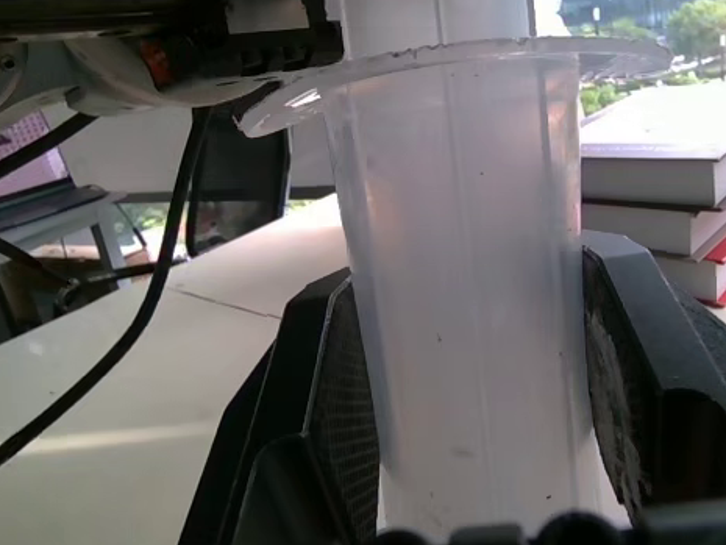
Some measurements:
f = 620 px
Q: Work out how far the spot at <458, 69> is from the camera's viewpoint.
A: I'd estimate 74 mm.
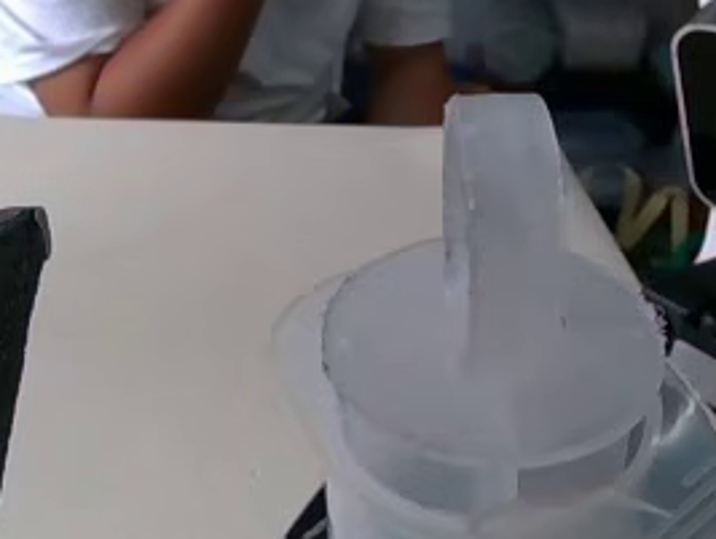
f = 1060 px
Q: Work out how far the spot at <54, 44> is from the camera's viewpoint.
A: I'd estimate 828 mm.
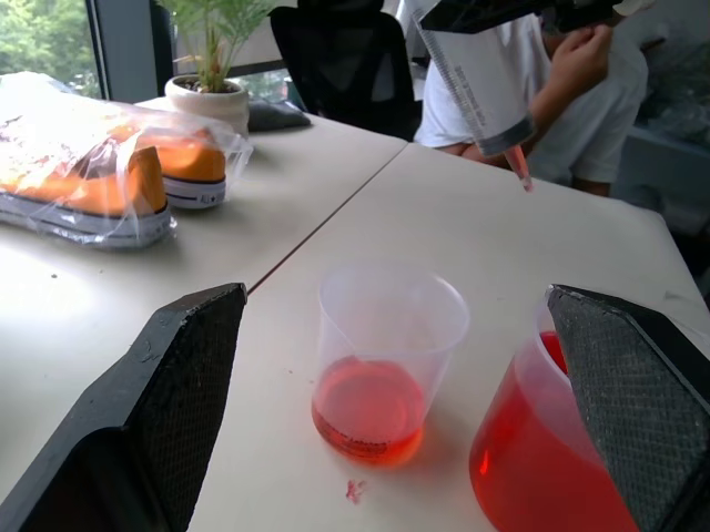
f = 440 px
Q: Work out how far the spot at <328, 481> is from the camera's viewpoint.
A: I'd estimate 221 mm.
